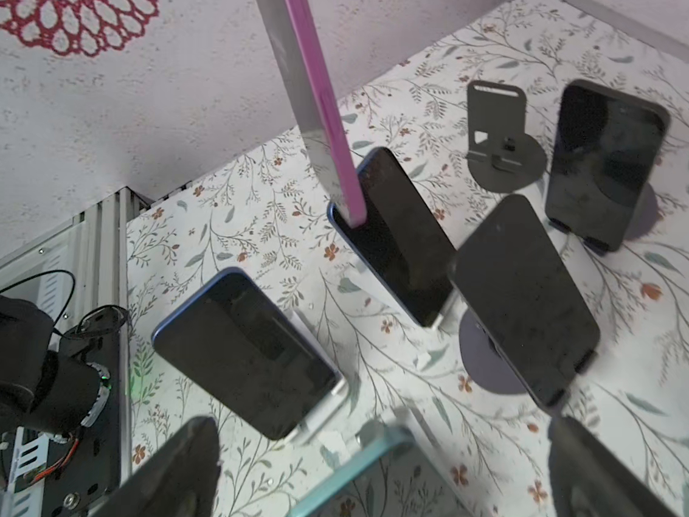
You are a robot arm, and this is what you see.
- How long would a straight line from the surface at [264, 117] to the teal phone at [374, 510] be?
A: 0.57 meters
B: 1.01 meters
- A
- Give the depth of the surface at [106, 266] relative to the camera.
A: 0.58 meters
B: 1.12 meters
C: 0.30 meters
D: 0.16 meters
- A
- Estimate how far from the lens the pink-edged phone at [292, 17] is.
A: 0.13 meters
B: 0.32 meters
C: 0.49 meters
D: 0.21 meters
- A
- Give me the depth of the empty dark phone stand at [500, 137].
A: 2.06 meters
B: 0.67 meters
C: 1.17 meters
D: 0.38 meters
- D
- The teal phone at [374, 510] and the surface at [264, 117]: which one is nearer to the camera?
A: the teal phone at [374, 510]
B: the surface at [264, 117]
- A
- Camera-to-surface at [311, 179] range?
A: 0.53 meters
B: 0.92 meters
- A
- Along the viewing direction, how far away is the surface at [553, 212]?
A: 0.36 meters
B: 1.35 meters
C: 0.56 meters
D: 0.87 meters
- A
